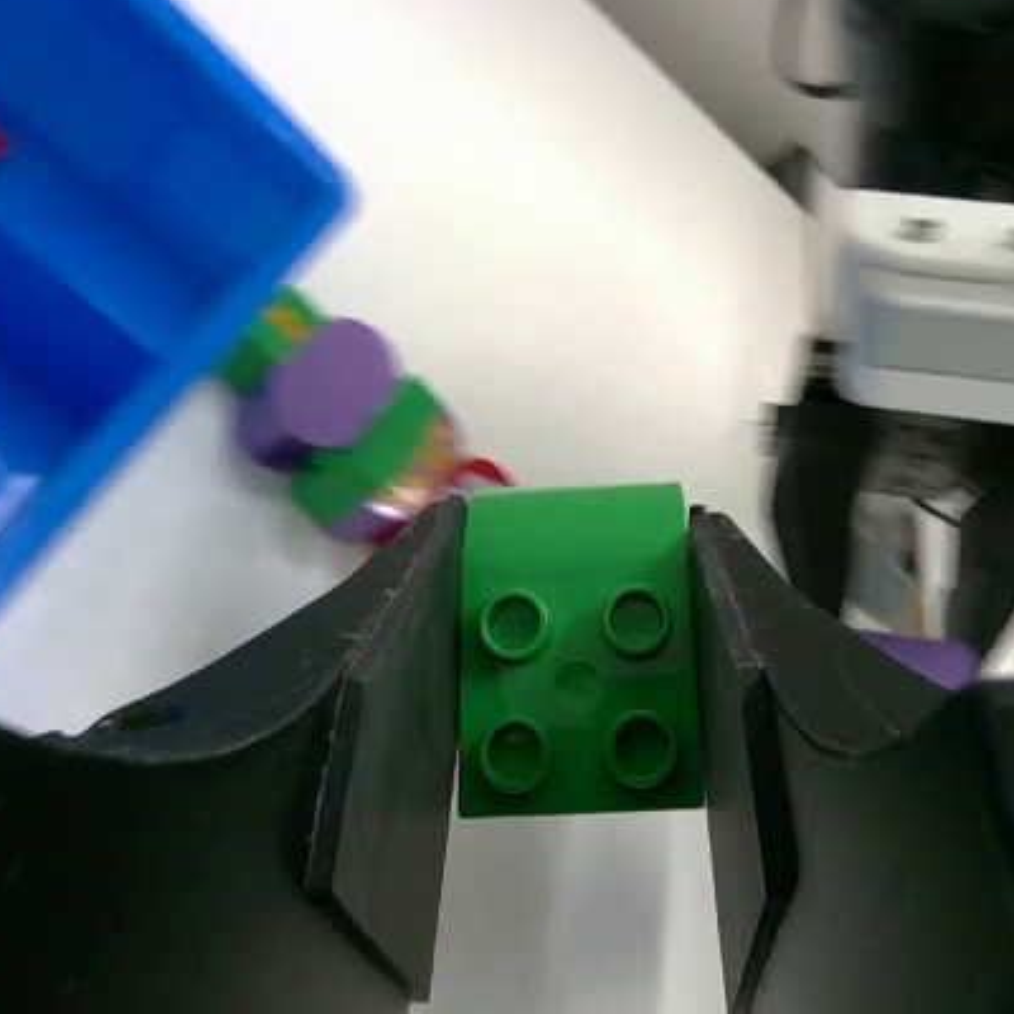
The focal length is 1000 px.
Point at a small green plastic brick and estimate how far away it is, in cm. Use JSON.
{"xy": [579, 716], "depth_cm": 12.7}
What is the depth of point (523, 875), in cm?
39.2
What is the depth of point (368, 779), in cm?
8.5
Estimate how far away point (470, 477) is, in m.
0.408
